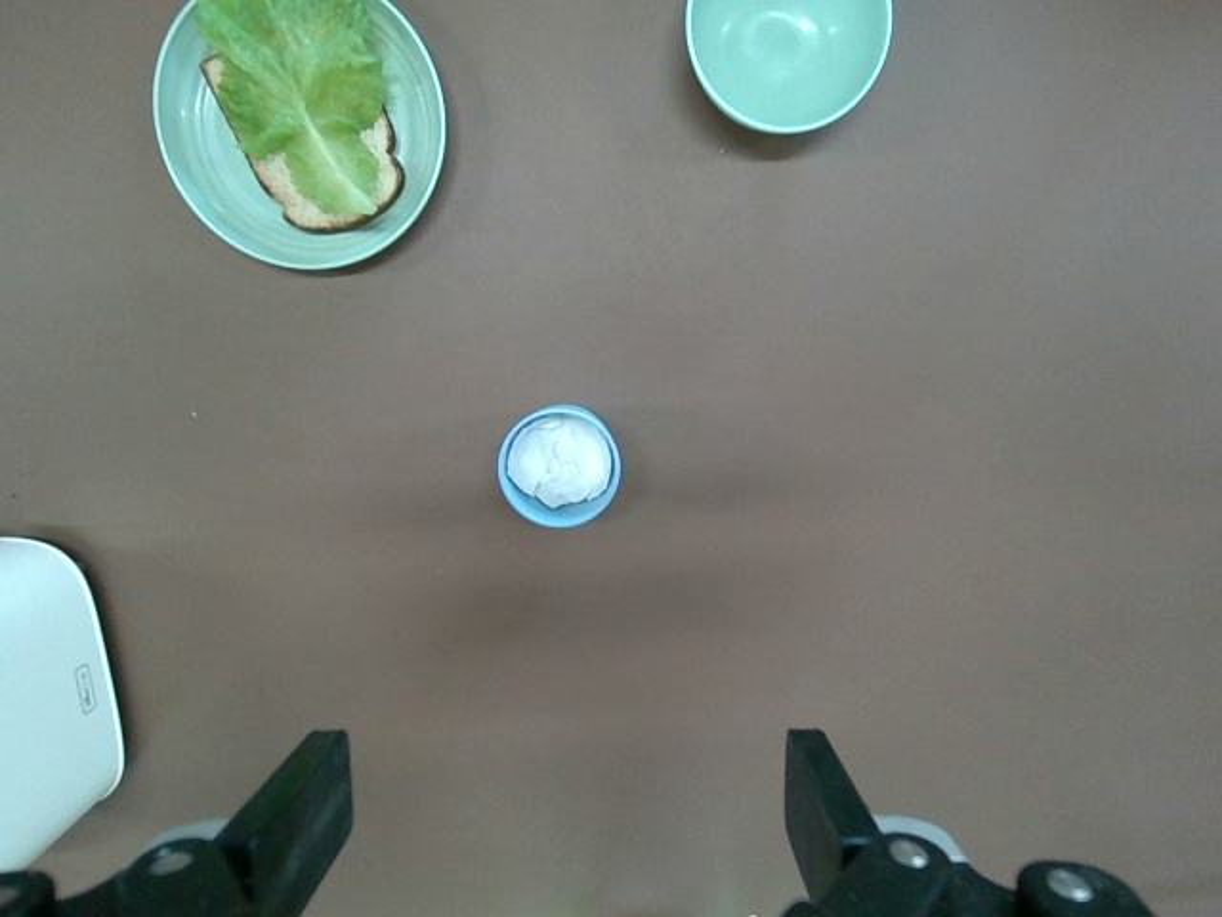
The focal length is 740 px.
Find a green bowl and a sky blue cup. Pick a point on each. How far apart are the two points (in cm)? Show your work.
Green bowl: at (783, 65), depth: about 51.8 cm
Sky blue cup: at (566, 516), depth: about 50.2 cm
Gap across the image: about 35.1 cm
Depth gap = 51.8 - 50.2 = 1.6 cm
Straight-line distance = sqrt(gap across the image^2 + depth gap^2) = sqrt(35.1^2 + 1.6^2) = 35.1 cm
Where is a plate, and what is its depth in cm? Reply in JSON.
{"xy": [210, 170], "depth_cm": 52.3}
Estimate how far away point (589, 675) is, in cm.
61.9
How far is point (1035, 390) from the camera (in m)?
0.579
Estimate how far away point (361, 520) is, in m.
0.589
